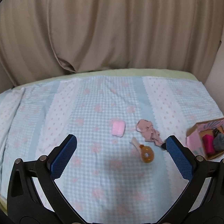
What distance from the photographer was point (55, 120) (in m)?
0.501

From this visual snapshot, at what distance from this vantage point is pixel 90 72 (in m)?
0.760

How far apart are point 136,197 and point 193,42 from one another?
42.87 inches

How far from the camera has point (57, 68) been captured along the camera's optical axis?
28.06 inches

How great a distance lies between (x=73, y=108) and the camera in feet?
1.788

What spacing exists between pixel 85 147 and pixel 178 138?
1.298 feet

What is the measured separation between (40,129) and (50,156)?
1.711 feet

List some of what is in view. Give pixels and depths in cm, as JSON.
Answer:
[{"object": "quilt", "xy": [104, 181], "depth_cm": 31.4}]

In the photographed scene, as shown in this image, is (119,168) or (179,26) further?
(179,26)

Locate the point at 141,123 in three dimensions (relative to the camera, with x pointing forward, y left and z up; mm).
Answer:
(437, -124, -48)

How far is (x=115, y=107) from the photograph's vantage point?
20.64 inches

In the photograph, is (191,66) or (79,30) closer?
(79,30)

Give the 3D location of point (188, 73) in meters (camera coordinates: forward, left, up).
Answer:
(0.725, -0.688, 0.345)

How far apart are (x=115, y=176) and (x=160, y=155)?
189 mm

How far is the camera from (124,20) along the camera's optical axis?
47.8 cm

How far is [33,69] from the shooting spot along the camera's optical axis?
0.710 metres

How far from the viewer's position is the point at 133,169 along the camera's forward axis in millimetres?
335
